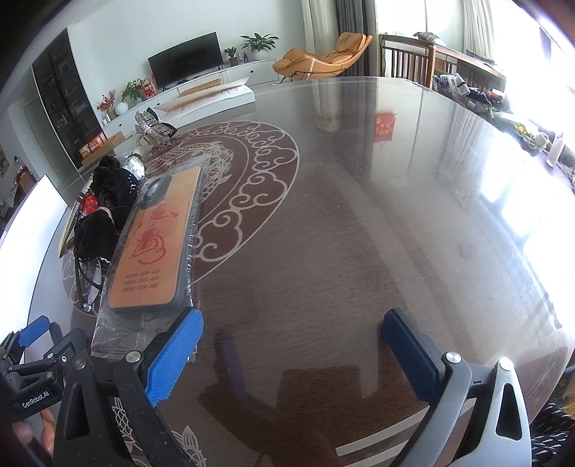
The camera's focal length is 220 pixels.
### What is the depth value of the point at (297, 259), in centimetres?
15.0 centimetres.

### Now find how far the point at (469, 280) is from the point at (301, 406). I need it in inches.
About 5.5 inches.

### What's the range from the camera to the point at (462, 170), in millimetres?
Roughly 192 millimetres from the viewpoint.

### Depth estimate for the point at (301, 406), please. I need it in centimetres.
9.5 centimetres or so.

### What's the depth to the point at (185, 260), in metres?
It's roughly 0.148 metres from the lens.

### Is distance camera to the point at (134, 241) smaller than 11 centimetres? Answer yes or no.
no

